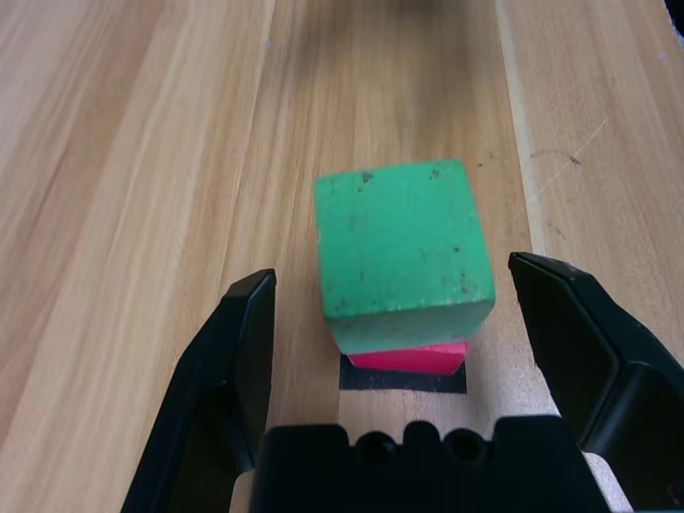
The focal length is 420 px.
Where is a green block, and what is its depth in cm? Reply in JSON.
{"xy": [407, 282], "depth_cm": 9.9}
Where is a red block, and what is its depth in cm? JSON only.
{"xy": [440, 360], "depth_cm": 14.0}
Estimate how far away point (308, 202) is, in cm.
20.7
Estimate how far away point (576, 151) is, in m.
0.202
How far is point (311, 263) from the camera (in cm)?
19.2
